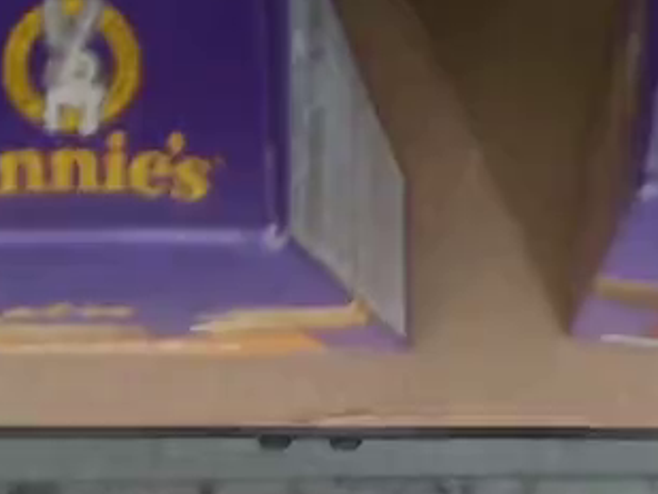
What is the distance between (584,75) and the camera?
1.140 ft

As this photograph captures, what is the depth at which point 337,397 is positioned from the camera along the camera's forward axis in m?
0.347

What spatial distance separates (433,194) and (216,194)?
20.3 cm

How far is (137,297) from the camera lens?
0.198 m

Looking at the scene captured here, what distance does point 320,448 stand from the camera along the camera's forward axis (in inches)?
16.29

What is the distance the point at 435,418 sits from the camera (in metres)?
0.343

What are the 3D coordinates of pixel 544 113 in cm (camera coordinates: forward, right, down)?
(34.8, 5.8, -3.6)

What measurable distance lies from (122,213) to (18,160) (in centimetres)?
1.3

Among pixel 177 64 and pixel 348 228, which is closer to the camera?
pixel 177 64

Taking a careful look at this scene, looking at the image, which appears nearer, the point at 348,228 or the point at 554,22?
the point at 348,228

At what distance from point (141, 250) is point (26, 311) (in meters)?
0.062

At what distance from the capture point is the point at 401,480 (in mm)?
408

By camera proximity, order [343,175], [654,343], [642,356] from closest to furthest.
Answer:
1. [343,175]
2. [654,343]
3. [642,356]

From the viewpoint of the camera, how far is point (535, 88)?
1.144 feet

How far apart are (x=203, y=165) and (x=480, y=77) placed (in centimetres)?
21.1

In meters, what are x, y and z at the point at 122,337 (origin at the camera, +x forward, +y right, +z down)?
(0.260, -0.041, 0.018)

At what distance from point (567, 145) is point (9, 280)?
202 mm

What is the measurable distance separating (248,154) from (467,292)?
0.202 m

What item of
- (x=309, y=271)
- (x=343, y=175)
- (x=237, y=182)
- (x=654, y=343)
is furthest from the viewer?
(x=654, y=343)

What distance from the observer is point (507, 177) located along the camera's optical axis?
0.347 m

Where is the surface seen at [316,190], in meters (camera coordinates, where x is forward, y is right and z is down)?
(0.176, -0.002, -0.008)

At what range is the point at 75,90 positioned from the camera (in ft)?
0.504

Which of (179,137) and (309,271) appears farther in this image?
(309,271)
